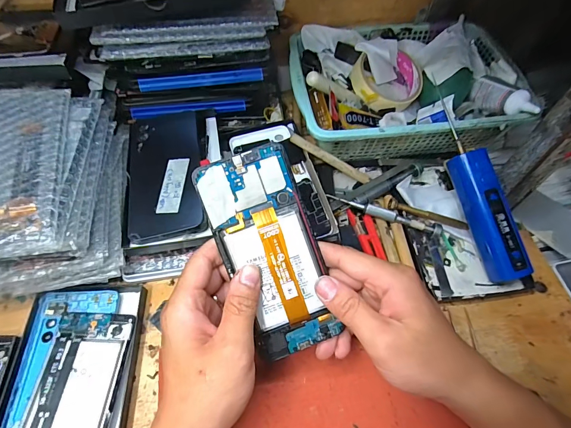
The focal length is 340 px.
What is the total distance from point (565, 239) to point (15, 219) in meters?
0.603

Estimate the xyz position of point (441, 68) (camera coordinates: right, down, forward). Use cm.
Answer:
(18.5, -17.3, 40.5)

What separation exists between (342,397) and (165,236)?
0.218 m

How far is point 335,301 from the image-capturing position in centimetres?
25.5

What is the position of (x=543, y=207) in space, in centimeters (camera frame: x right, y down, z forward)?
(36.4, -1.0, 48.3)

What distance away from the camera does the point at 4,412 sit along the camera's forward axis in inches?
11.16

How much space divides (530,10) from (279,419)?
0.758 meters

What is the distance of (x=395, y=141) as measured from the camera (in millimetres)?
392

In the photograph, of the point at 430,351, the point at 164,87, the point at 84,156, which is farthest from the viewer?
the point at 164,87

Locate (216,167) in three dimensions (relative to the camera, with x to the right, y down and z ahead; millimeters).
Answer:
(-51, -35, 256)

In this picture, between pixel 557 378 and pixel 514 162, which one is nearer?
pixel 557 378

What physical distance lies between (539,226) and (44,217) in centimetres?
56.6

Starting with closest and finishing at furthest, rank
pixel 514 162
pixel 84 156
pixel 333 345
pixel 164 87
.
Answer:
pixel 333 345, pixel 84 156, pixel 514 162, pixel 164 87

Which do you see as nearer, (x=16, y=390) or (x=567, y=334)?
(x=16, y=390)

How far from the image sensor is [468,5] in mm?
754

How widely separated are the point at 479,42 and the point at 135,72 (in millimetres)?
429

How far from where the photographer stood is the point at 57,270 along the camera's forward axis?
11.69 inches

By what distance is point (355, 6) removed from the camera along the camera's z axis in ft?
1.406

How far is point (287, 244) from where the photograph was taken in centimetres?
26.4

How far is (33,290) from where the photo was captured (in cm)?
31.0

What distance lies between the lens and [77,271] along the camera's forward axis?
302 millimetres

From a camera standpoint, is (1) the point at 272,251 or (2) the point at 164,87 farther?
(2) the point at 164,87

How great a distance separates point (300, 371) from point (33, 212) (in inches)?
10.02
